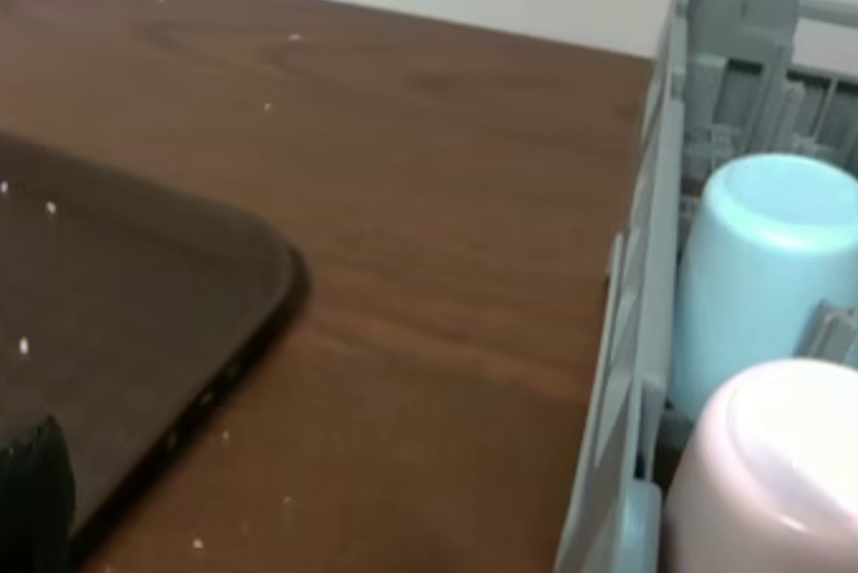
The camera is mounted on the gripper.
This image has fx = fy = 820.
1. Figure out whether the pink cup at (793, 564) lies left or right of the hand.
Right.
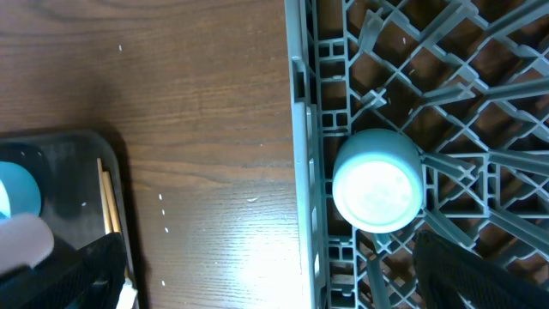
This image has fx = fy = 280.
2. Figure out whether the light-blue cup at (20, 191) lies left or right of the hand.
Left.
